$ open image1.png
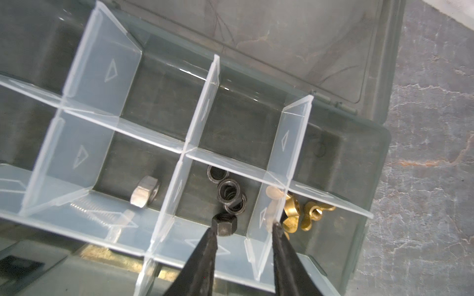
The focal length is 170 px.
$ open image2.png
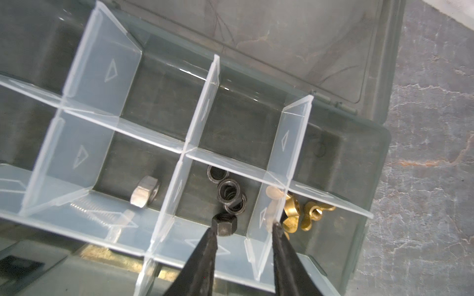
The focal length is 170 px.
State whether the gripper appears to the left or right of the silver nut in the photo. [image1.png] Right
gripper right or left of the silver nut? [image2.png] Right
